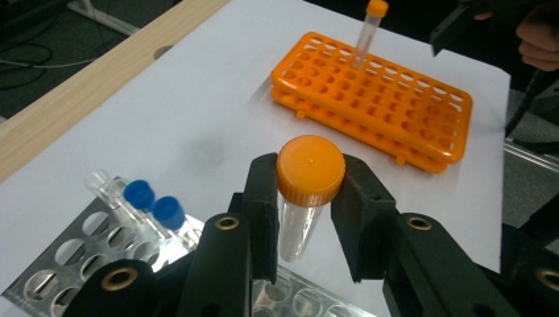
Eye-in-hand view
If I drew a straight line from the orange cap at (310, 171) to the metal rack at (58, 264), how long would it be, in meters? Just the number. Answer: 0.203
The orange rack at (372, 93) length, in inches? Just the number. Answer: 9.5
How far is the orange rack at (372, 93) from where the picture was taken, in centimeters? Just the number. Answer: 35.5
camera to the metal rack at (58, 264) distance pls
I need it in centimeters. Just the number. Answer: 19.4
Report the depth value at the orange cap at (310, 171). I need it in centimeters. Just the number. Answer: 9.2
